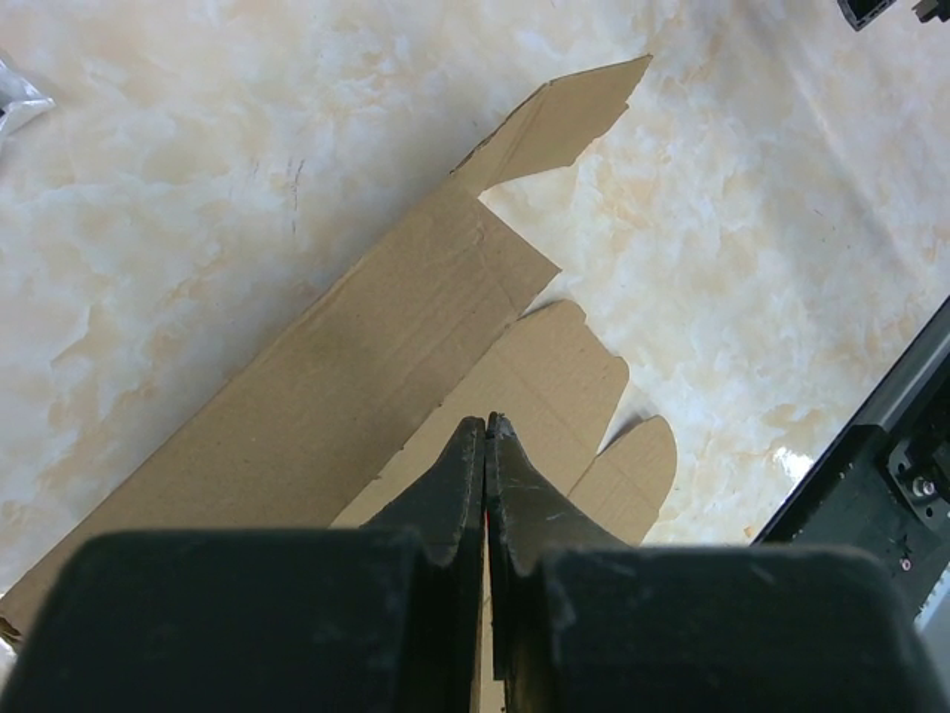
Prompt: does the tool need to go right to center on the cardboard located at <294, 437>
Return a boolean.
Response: False

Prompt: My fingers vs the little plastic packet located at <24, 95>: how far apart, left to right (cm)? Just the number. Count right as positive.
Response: -17.0

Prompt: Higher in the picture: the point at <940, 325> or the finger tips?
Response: The point at <940, 325>

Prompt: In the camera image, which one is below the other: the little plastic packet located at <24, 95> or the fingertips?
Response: The fingertips

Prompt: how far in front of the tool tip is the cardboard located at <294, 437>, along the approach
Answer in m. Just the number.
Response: 0.007

